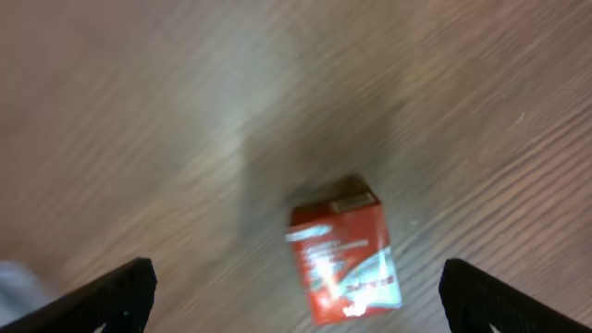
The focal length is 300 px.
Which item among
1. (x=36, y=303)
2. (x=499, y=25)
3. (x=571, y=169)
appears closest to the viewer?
(x=499, y=25)

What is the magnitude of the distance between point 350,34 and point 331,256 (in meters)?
0.16

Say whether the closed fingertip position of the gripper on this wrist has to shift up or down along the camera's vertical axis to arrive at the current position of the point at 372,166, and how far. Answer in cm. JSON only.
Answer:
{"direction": "up", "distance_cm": 3.4}

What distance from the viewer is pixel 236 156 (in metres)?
0.23

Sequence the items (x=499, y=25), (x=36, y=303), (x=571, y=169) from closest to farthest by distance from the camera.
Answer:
(x=499, y=25)
(x=571, y=169)
(x=36, y=303)

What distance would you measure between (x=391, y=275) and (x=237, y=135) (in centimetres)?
15.3

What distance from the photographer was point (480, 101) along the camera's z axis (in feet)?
0.72

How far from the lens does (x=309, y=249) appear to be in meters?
0.21

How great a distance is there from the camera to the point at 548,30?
210mm

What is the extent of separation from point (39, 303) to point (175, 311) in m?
0.12

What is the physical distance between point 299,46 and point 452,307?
182mm

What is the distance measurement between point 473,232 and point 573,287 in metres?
0.10

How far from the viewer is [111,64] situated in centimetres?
21.4

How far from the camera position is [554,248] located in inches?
9.69

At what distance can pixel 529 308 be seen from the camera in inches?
2.39

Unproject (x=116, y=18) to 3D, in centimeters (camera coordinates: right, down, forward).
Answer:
(-12.4, -10.3, 20.7)

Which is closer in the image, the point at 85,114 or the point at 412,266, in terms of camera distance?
the point at 85,114

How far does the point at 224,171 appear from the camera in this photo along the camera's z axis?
231 mm

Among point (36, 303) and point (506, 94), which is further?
point (36, 303)

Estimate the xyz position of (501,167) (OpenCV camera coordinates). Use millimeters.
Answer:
(162, 2, 231)

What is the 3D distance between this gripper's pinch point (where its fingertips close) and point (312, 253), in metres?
0.12

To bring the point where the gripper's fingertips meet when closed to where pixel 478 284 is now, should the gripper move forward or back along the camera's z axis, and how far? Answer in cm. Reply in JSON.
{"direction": "back", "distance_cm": 2.1}

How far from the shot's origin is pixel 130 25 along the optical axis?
0.683 ft

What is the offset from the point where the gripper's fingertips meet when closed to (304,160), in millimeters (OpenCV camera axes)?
(9, -38, 135)

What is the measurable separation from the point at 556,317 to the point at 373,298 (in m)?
0.18

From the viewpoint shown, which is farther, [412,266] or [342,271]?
[412,266]

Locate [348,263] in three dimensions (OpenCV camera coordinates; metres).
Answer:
(0.039, 0.070, 0.215)
